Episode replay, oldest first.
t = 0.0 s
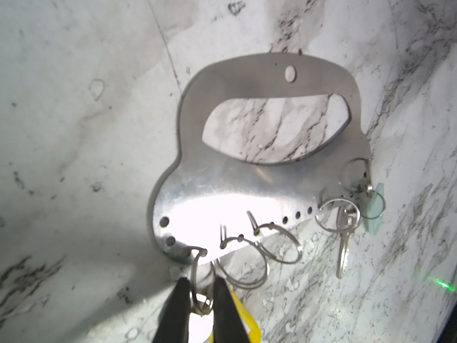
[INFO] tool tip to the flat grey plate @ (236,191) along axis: 3.1 cm
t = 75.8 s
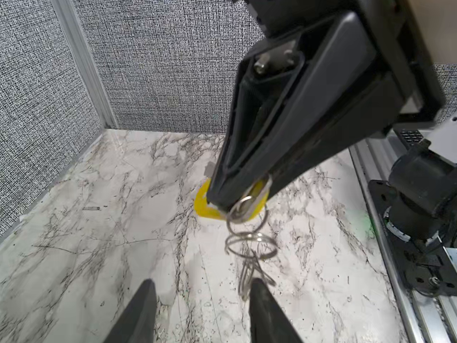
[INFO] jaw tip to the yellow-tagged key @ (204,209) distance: 3.5 cm
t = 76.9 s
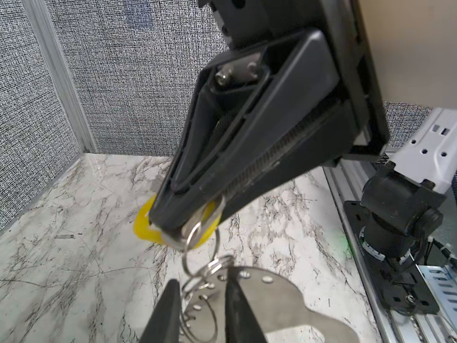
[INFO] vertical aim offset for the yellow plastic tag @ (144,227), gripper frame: Up by 1.9 cm
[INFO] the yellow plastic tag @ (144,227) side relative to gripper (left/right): Left
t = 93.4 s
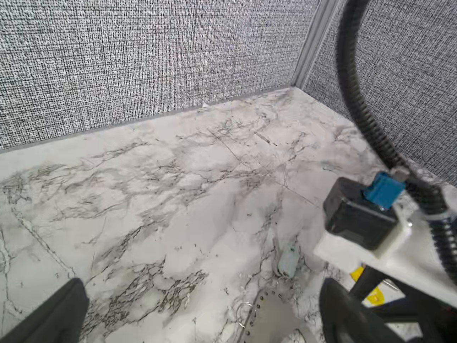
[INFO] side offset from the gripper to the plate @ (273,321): Right by 8.6 cm
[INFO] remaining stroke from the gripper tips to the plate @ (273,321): 10.1 cm
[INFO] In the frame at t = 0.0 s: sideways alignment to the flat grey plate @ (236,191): Right by 1.8 cm
